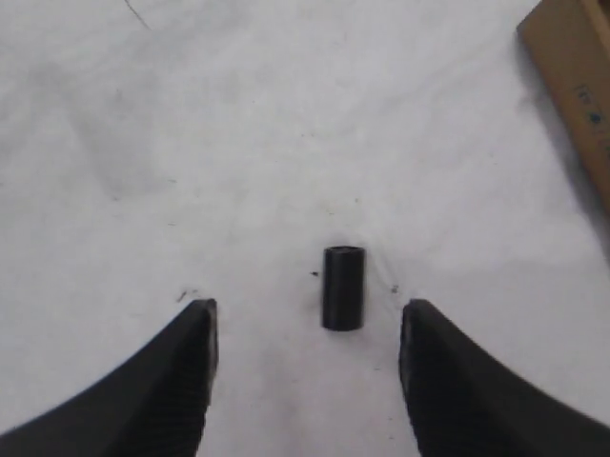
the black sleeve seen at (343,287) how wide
The black sleeve seen at (343,287): about 19 mm.
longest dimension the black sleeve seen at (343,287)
Maybe 36 mm.
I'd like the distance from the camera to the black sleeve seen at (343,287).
Roughly 195 mm.
